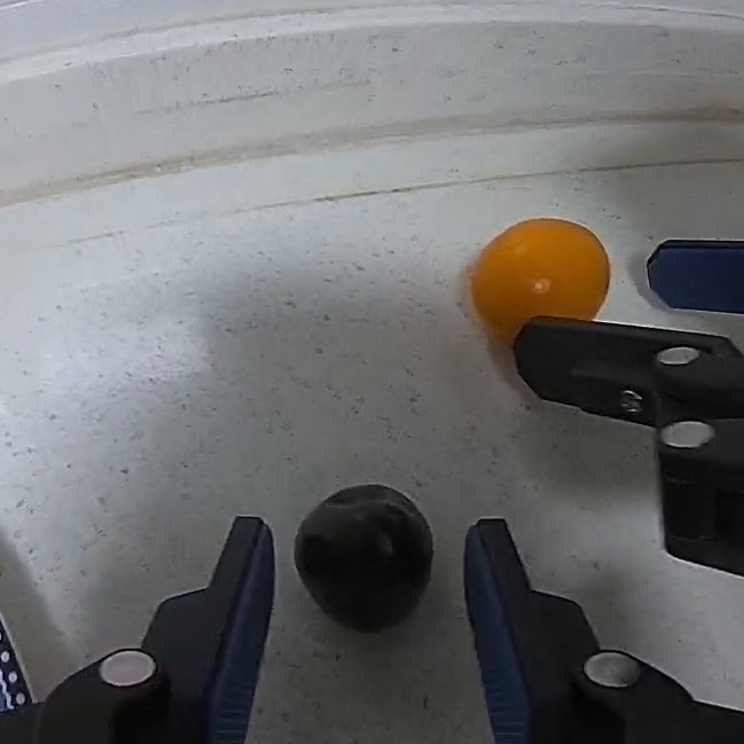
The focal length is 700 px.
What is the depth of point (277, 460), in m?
0.15
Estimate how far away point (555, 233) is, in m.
0.16
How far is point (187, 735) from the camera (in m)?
0.07
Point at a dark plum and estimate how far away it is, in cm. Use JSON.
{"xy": [363, 572], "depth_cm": 11.6}
